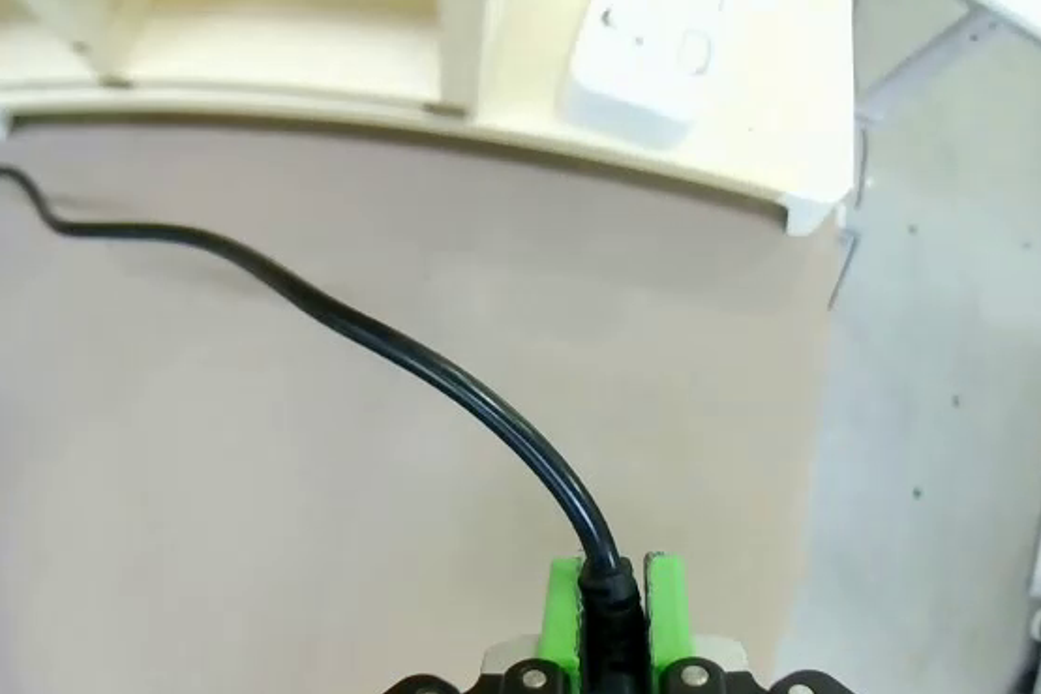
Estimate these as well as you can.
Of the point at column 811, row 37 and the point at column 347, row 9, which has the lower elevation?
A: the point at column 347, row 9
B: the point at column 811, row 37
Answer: B
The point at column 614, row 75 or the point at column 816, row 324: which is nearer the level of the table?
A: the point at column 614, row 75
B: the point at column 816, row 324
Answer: B
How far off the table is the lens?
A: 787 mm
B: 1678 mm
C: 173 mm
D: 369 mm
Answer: D
